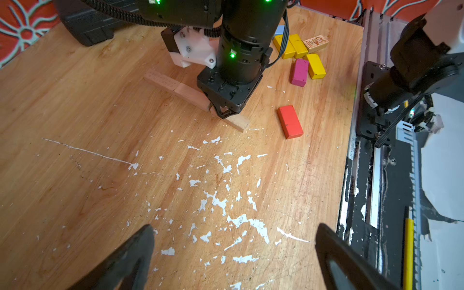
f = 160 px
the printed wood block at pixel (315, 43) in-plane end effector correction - right: 7.7 inches, up: 4.1 inches
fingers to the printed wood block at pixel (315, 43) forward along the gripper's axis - 15.3 inches
